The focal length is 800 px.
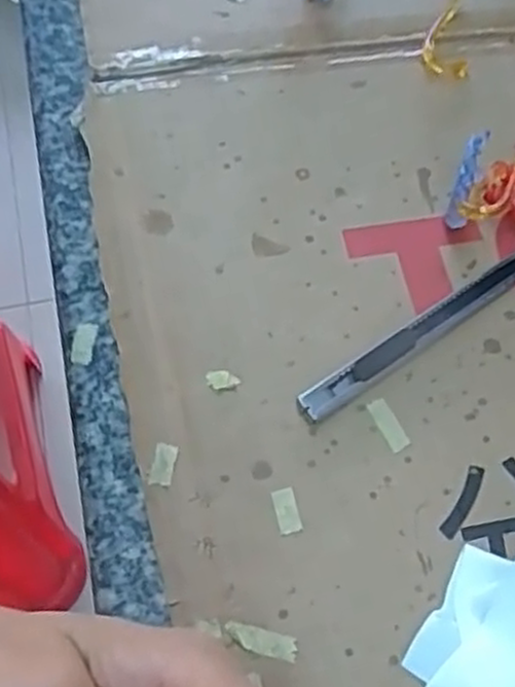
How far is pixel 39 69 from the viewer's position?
0.395 m

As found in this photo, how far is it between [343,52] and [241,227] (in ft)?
0.363

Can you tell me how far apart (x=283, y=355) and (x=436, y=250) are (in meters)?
0.082

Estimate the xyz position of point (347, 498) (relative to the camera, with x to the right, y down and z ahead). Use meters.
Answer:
(0.032, 0.055, 0.273)

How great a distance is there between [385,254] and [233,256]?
6.2 cm

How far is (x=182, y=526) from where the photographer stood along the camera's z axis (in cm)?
27.0

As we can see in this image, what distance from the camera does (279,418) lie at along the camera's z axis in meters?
0.289

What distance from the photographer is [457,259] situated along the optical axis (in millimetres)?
327

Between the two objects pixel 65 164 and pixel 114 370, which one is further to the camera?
pixel 65 164

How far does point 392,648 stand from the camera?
24.6 centimetres

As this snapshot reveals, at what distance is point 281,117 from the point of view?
14.20 inches

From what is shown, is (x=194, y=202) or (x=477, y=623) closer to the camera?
(x=477, y=623)

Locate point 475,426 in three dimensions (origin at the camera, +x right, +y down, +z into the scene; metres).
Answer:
(0.081, 0.031, 0.288)

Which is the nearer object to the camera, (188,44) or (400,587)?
(400,587)

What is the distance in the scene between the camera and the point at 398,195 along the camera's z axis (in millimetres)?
341

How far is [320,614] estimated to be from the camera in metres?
0.252

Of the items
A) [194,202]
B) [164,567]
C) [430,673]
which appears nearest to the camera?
[430,673]

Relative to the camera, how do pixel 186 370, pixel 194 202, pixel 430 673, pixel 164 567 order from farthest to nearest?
pixel 194 202, pixel 186 370, pixel 164 567, pixel 430 673

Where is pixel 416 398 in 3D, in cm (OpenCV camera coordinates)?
(6.0, 2.1, 29.3)

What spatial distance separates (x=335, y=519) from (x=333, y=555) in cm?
1.3

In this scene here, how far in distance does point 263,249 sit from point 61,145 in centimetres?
10.8

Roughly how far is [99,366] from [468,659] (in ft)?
0.561

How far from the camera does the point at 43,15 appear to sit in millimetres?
411
